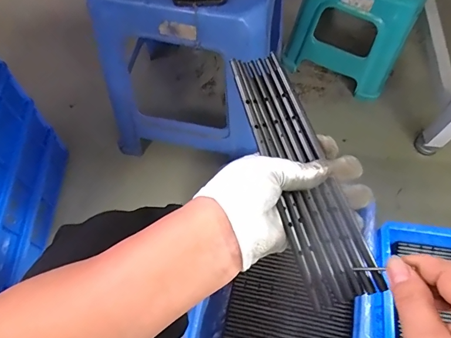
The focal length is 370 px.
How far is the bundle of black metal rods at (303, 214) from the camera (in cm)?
31.7
